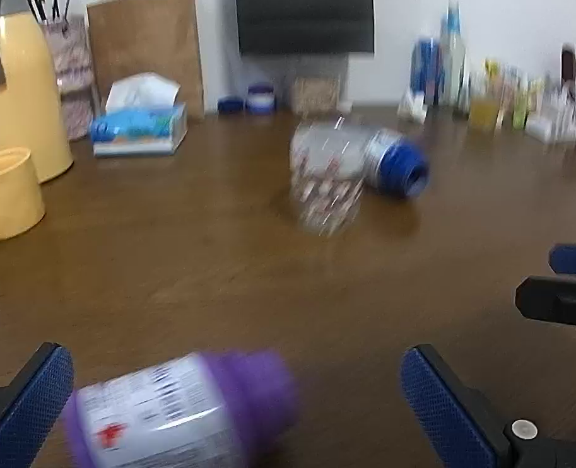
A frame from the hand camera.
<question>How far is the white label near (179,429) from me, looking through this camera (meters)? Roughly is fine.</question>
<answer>About 0.12 m.</answer>
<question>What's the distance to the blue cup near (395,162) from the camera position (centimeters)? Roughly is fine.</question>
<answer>About 39 cm.</answer>
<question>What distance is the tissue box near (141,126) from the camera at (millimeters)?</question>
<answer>About 508 mm.</answer>
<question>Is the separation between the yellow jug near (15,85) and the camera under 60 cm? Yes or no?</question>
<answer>Yes.</answer>
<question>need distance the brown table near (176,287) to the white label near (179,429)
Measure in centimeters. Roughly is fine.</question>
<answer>About 17 cm.</answer>
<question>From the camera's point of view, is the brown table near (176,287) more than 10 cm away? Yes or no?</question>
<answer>Yes.</answer>
